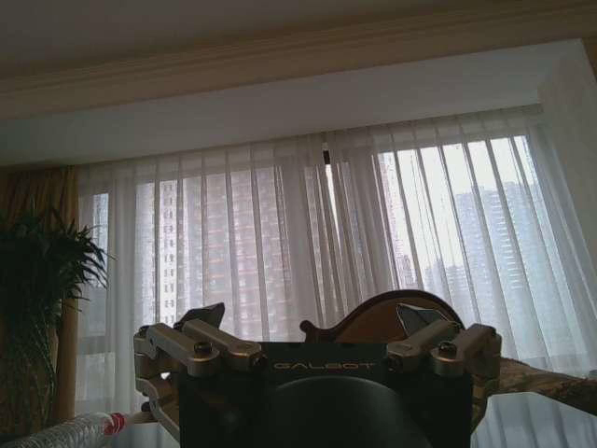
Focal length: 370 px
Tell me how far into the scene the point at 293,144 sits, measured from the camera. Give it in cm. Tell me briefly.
The point at 293,144 lies at roughly 284.2 cm from the camera.

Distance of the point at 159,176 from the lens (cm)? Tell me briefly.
The estimated depth of the point at 159,176 from the camera is 286.2 cm.

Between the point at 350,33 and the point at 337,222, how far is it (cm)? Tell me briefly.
Measured point to point, the point at 337,222 and the point at 350,33 are 124.3 cm apart.

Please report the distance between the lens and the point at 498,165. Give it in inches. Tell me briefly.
The point at 498,165 has a depth from the camera of 105.1 in.

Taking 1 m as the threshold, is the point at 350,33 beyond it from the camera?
Yes

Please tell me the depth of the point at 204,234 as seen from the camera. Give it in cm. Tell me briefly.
The z-distance from the camera to the point at 204,234 is 270.8 cm.

